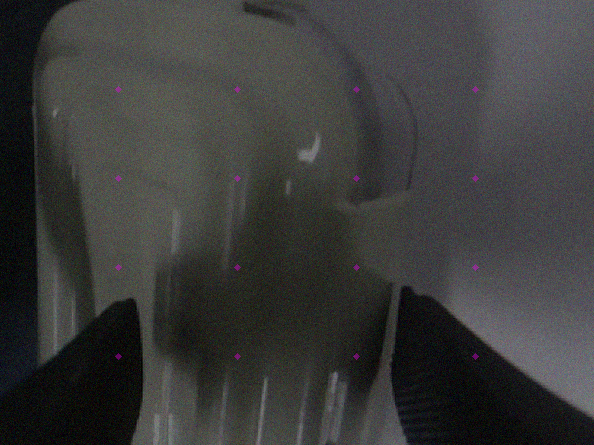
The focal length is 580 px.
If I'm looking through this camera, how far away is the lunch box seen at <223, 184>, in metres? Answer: About 0.103 meters
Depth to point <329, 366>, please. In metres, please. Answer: About 0.111 meters
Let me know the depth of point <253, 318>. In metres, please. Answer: About 0.108 meters
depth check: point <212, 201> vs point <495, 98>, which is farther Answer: Point <495, 98>
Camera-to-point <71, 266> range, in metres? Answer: About 0.146 meters
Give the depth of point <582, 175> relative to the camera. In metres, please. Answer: About 0.125 meters
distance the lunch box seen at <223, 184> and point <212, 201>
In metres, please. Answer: About 0.005 meters
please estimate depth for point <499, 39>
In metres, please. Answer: About 0.130 meters
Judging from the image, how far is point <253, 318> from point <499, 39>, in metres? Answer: About 0.082 meters
